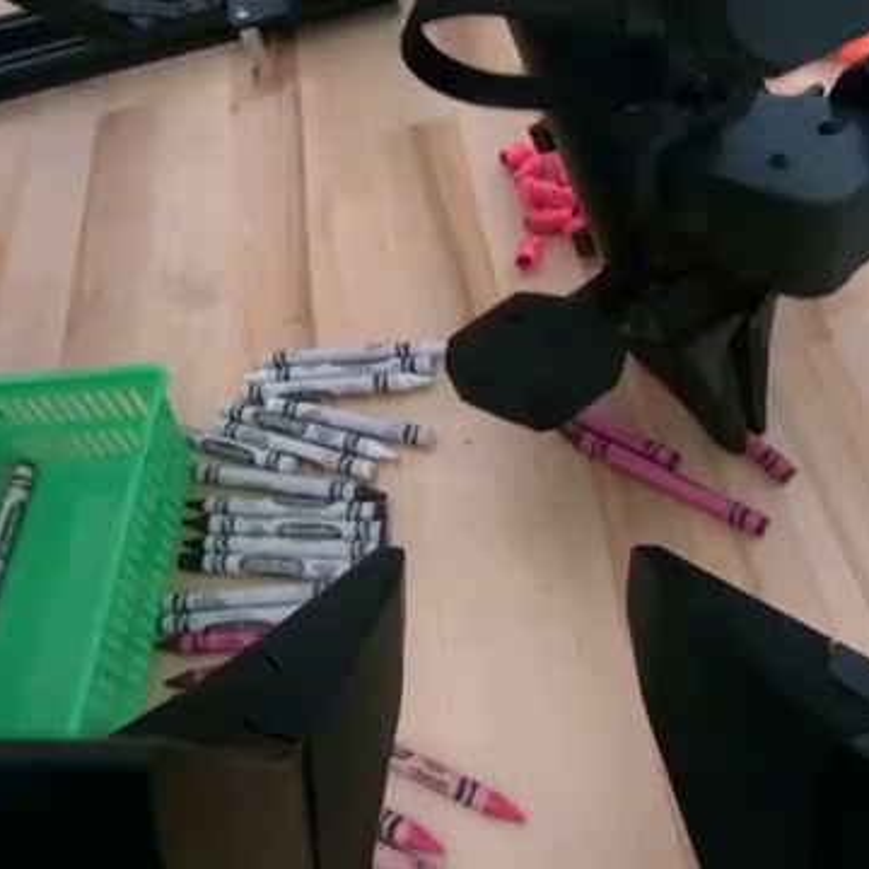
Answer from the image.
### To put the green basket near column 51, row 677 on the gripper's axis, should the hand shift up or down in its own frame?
down

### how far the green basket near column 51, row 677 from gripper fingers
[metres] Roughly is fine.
0.28

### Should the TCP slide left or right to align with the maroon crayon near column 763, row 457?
right

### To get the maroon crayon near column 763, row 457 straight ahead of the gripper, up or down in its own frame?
down

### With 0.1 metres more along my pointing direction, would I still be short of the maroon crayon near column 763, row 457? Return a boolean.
true

